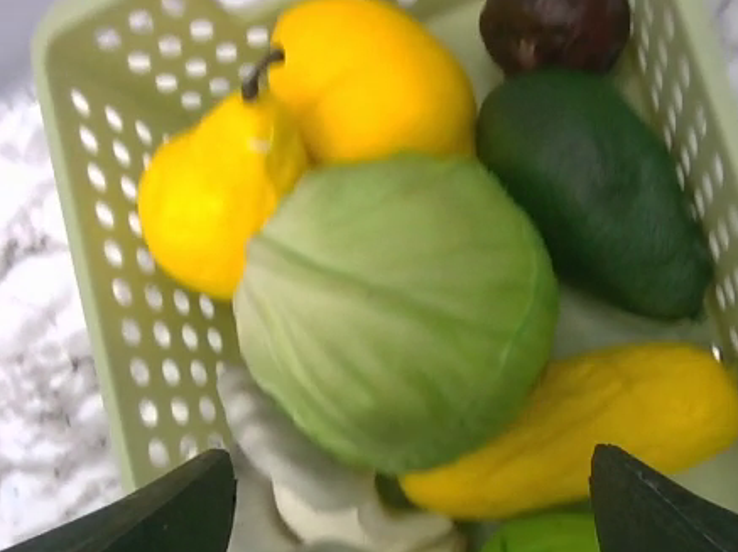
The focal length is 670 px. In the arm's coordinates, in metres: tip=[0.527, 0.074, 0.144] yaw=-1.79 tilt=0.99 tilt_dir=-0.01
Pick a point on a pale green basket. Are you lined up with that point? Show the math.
Pale green basket: pixel (141, 48)
Where the gripper would land if lowered vertically: (476, 455)
Gap right in the picture ≈ -0.125 m
Gap up in the picture ≈ 0.152 m
Picture right, in the arm's axes = (cos(yaw), sin(yaw)) = (cos(-1.79), sin(-1.79)) = (-0.217, -0.976)
Picture up, in the arm's axes = (-sin(yaw), cos(yaw)) = (0.976, -0.217)
Move = gap right · picture right + gap up · picture up = -0.125 · (-0.217, -0.976) + 0.152 · (0.976, -0.217) = (0.175, 0.089) m
Target = tip + move = (0.527, 0.074) + (0.175, 0.089) = (0.702, 0.163) m
Length of the move = √(0.175² + 0.089²) = 0.196 m
Lined up (within 0.02 m)? 0.196 ≥ 0.02, so no
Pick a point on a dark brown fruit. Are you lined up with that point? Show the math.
Dark brown fruit: pixel (546, 17)
Where the gripper would land if lowered vertically: (476, 455)
Gap right in the picture ≈ 0.024 m
Gap up in the picture ≈ 0.145 m
Picture right, in the arm's axes = (cos(yaw), sin(yaw)) = (cos(-1.79), sin(-1.79)) = (-0.217, -0.976)
Picture up, in the arm's axes = (-sin(yaw), cos(yaw)) = (0.976, -0.217)
Move = gap right · picture right + gap up · picture up = 0.024 · (-0.217, -0.976) + 0.145 · (0.976, -0.217) = (0.136, -0.055) m
Target = tip + move = (0.527, 0.074) + (0.136, -0.055) = (0.663, 0.019) m
Length of the move = √(0.136² + (-0.055)²) = 0.147 m
Lined up (within 0.02 m)? 0.147 ≥ 0.02, so no
